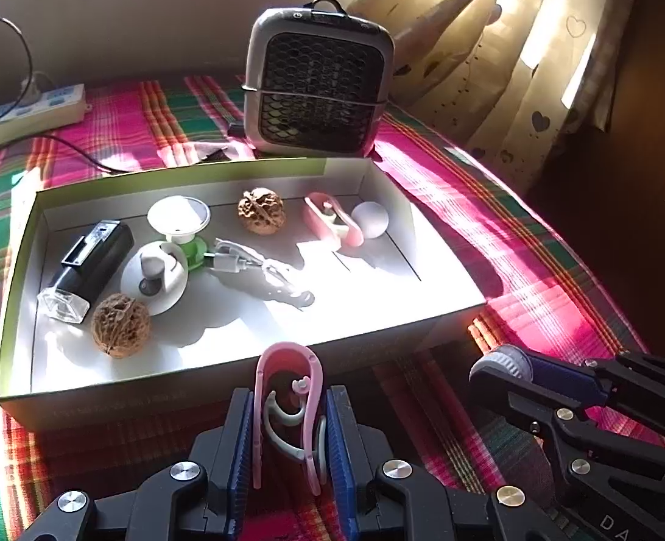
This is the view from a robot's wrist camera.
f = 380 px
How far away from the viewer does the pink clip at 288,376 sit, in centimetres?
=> around 11.9 cm
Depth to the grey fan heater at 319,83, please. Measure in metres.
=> around 0.270 m
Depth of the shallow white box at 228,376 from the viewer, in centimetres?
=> around 13.9 cm
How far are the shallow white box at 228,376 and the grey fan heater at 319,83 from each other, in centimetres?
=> around 23.2 cm
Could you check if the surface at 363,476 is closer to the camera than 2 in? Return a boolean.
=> false
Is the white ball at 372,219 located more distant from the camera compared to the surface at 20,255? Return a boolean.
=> true
